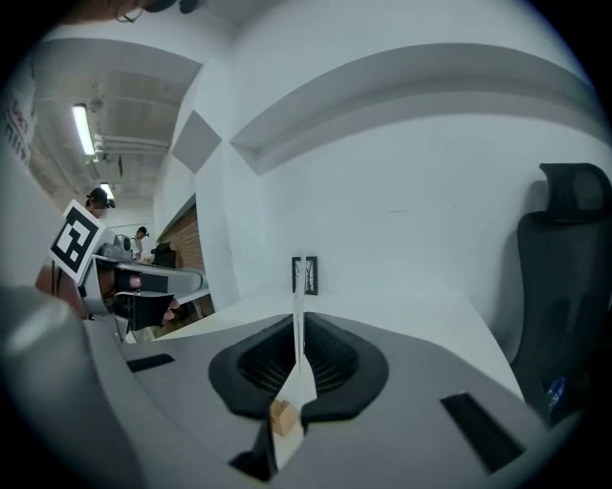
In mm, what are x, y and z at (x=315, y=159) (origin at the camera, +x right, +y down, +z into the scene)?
(41, -317, 513)

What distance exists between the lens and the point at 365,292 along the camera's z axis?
47.8 cm

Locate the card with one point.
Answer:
(297, 315)

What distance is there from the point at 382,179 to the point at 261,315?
588mm

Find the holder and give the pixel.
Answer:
(283, 418)

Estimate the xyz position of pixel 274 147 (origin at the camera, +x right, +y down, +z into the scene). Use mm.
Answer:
(-139, -447, 606)

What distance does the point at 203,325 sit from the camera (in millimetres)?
382

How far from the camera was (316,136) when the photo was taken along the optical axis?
1.609 ft

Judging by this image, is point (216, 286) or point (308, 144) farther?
point (216, 286)

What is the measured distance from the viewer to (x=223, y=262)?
0.612 meters

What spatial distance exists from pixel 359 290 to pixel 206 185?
2.848 feet

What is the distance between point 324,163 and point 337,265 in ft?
1.240

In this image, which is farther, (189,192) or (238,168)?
(189,192)

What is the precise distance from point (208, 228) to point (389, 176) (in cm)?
81.3

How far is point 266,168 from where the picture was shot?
0.650 m

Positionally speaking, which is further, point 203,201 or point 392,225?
point 203,201

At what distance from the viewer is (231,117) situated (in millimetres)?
514

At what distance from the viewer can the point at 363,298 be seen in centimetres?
46.3

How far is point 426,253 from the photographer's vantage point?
14.20 inches
